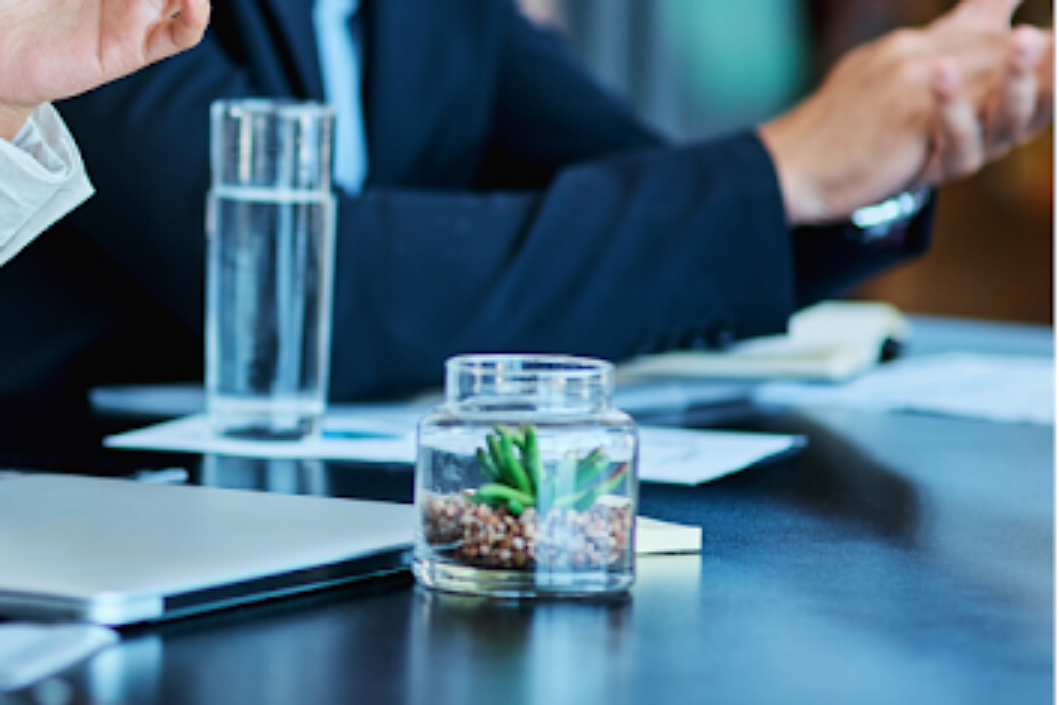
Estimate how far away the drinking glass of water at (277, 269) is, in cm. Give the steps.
Opposite edges: (273, 100), (266, 437)
Actual size ~ 15.6 cm
Apparent size = sqrt((273 - 266)**2 + (437 - 100)**2) = 337 px
Focal length ~ 5290 px
Depth = focal length * actual size / apparent size = 5290 * 15.6 / 337 = 244.9 cm
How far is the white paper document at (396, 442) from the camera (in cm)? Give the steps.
Opposite edges: (168, 420), (768, 460)
Actual size ~ 26.8 cm
Apparent size = sqrt((768 - 168)**2 + (460 - 420)**2) = 601 px
Depth = focal length * actual size / apparent size = 5290 * 26.8 / 601 = 235.9 cm
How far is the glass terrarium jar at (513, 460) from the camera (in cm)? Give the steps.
Opposite edges: (525, 353), (525, 598)
Actual size ~ 9.3 cm
Apparent size = 598 - 353 = 245 px
Depth = focal length * actual size / apparent size = 5290 * 9.3 / 245 = 200.8 cm
